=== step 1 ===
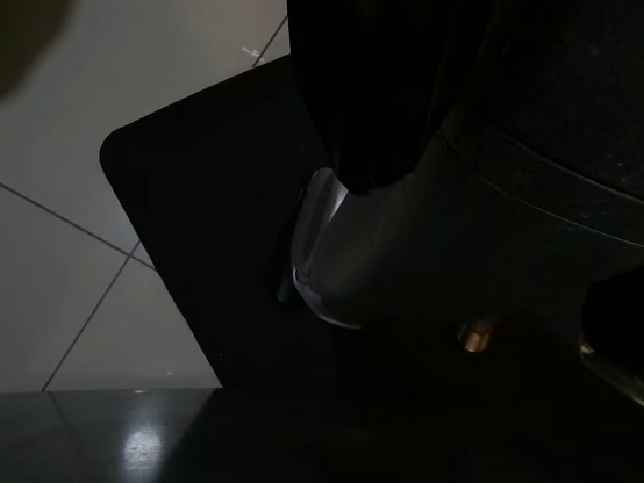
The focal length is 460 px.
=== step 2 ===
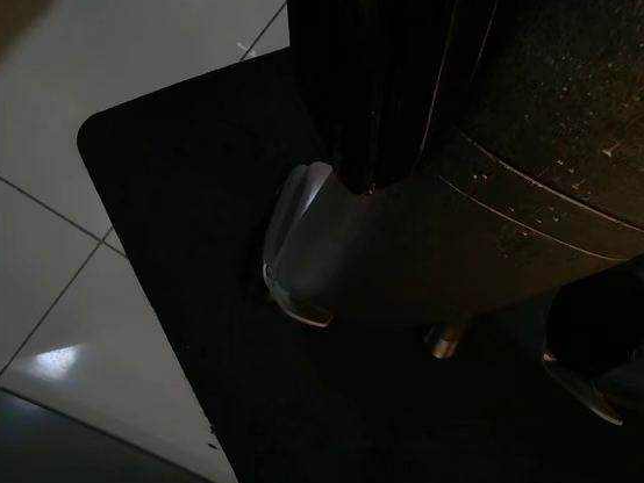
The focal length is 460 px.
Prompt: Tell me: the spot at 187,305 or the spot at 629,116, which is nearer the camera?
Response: The spot at 629,116, by the look of it.

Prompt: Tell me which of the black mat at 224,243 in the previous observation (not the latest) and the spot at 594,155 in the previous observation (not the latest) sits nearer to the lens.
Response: Closer: the spot at 594,155 in the previous observation (not the latest)

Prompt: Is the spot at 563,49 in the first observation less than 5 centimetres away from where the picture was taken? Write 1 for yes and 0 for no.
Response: 0

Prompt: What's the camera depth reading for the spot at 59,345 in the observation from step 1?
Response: Depth: 54.4 centimetres.

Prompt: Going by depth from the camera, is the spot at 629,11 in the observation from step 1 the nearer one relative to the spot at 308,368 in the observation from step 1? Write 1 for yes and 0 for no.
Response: 1

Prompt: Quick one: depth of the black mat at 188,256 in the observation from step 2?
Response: Approximately 57.6 centimetres.

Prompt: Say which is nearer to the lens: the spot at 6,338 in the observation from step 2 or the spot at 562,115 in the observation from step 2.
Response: It's the spot at 562,115 in the observation from step 2.

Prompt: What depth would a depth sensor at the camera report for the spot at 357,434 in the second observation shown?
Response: Approximately 58.0 centimetres.

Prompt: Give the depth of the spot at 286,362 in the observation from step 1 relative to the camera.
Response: Depth: 57.8 centimetres.

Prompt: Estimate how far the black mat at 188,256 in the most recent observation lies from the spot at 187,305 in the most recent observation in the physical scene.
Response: That's roughly 6.2 centimetres.

